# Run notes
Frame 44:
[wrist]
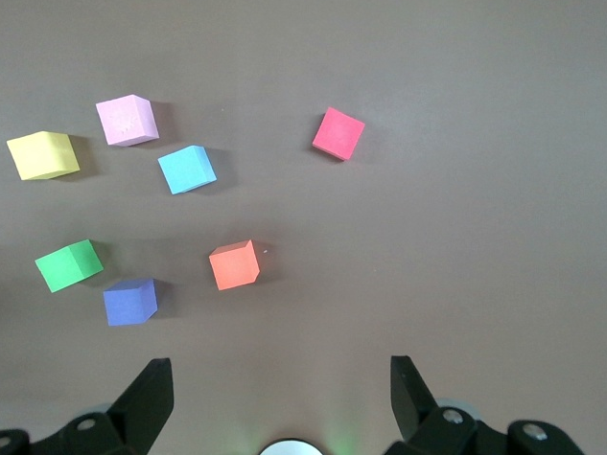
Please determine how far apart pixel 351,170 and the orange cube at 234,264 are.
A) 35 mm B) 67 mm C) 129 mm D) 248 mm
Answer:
D
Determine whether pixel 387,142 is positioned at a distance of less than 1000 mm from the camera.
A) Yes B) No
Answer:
A
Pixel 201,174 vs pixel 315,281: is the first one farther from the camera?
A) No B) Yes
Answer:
A
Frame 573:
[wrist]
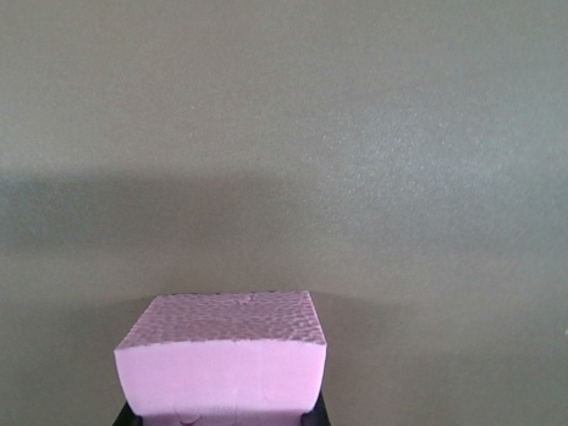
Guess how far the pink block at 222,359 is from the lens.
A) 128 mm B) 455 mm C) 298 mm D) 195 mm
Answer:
A
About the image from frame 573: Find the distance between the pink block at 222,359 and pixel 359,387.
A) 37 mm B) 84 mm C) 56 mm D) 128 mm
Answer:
B
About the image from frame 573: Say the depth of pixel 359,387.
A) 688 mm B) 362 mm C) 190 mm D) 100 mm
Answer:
C
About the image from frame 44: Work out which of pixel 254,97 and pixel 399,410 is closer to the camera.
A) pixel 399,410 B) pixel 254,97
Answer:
A
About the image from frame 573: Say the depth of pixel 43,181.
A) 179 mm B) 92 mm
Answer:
A
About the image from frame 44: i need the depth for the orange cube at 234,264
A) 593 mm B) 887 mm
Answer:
A
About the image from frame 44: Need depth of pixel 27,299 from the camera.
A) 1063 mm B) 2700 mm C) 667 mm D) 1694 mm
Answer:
C
